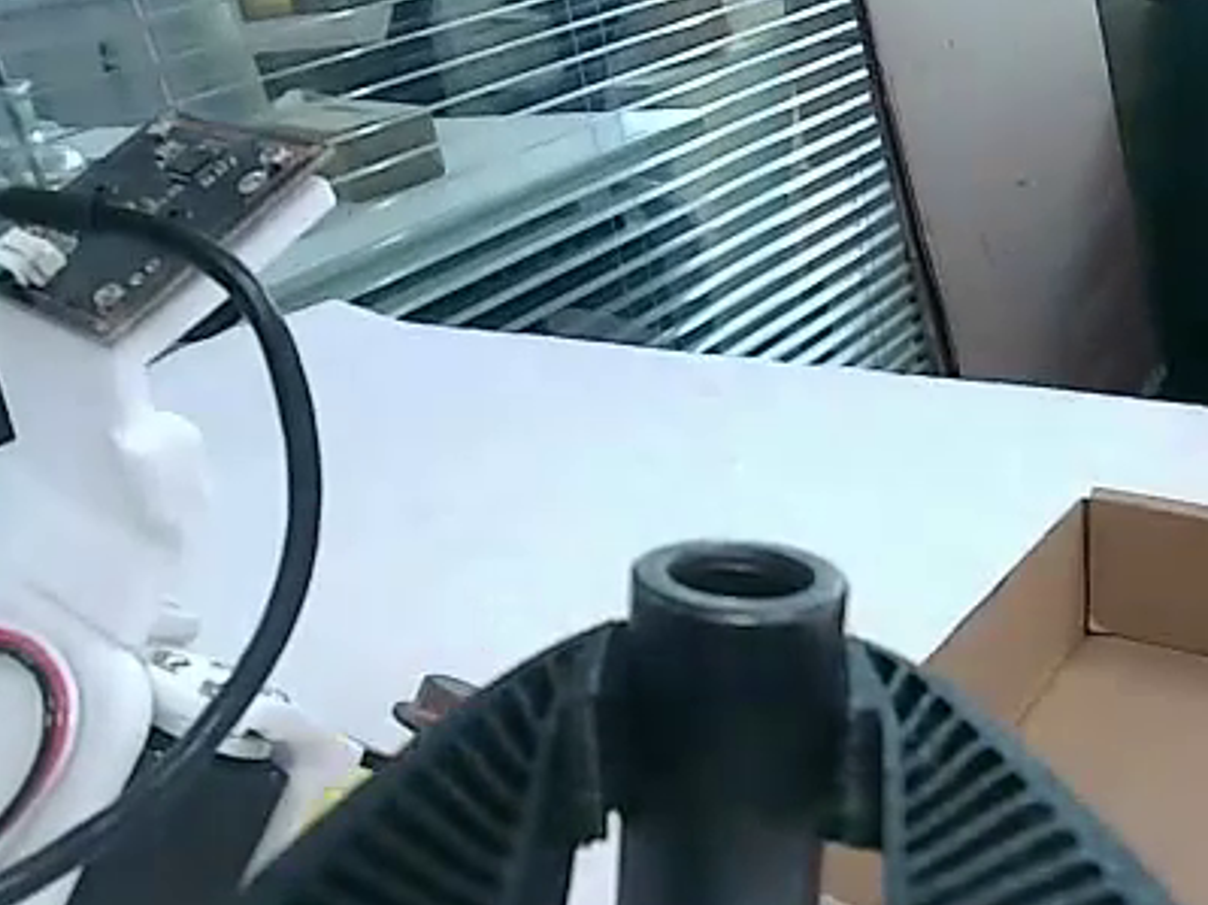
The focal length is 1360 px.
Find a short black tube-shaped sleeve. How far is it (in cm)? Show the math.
Pixel: (737, 870)
Edges: (623, 763), (843, 771)
Size in the image = sqrt((843 - 623)^2 + (771 - 763)^2) = 220 px
Actual size: about 2.0 cm
Depth = focal length * actual size / size in the image = 1360 * 2.0 / 220 = 12.4 cm
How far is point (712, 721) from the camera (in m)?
0.117
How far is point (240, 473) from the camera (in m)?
0.548
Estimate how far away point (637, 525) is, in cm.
44.8
